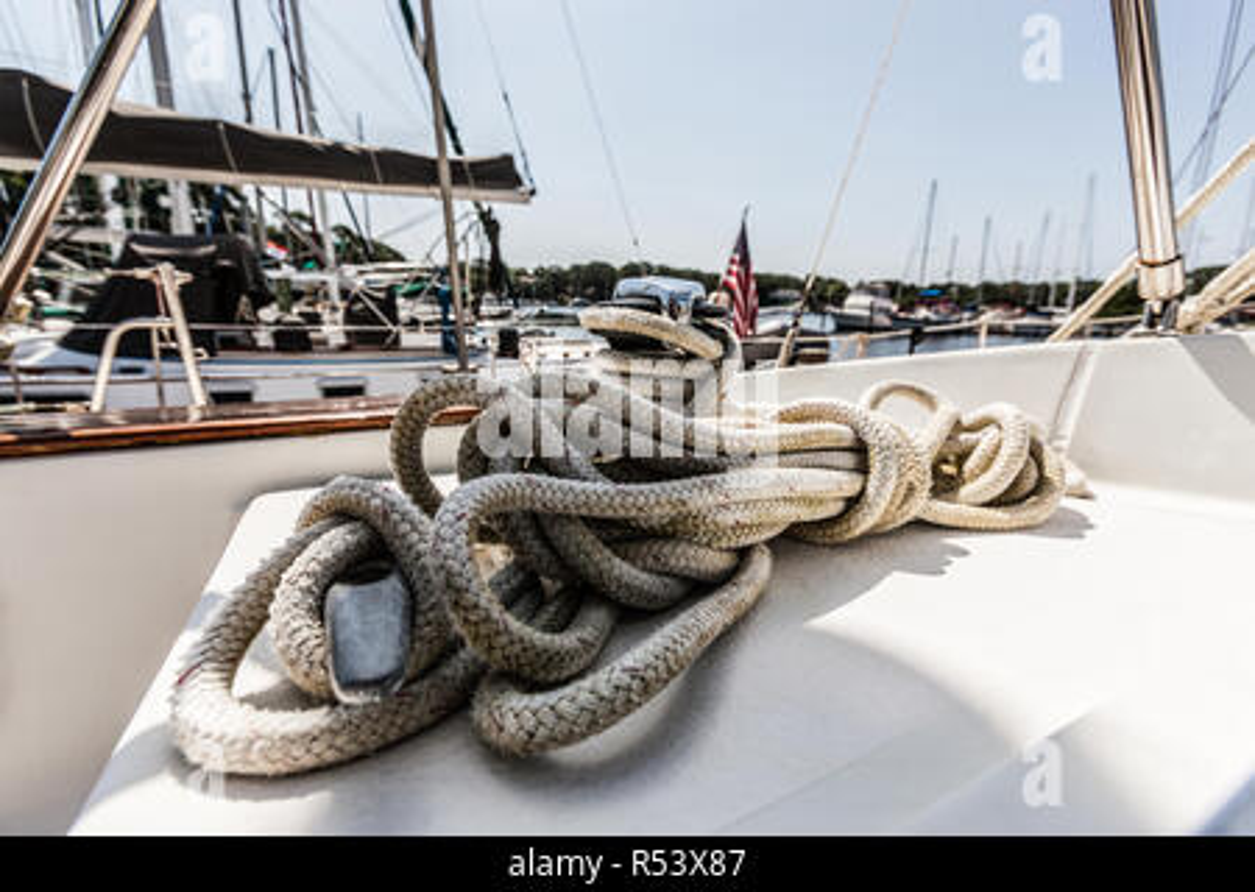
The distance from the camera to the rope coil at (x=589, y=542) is 302 millimetres.
